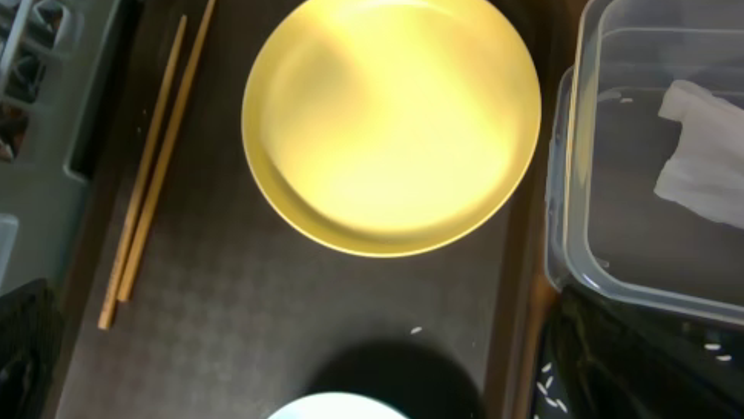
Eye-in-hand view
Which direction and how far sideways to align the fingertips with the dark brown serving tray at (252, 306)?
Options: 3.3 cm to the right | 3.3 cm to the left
3.3 cm to the left
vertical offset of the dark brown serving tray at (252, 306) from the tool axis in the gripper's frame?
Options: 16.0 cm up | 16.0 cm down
16.0 cm down
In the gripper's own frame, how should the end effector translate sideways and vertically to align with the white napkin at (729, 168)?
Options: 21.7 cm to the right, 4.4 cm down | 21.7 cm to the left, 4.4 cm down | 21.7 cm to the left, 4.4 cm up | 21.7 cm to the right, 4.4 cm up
21.7 cm to the right, 4.4 cm down
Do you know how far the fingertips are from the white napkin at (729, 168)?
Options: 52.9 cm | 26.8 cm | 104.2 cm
26.8 cm
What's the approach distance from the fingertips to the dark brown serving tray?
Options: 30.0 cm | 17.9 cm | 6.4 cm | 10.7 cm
17.9 cm
